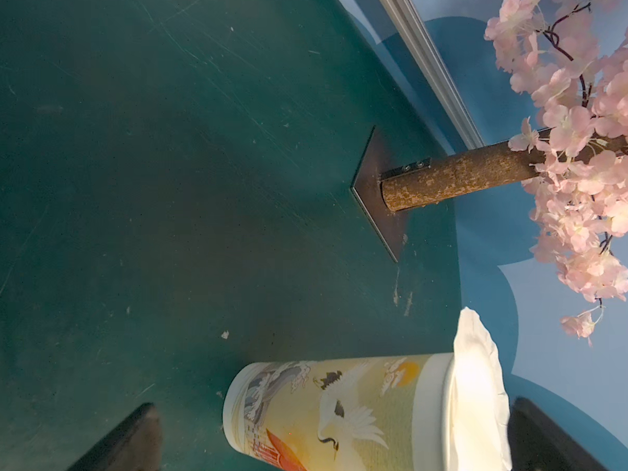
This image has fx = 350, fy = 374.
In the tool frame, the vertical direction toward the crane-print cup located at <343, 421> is down.
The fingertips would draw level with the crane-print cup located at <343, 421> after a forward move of 0.055 m.
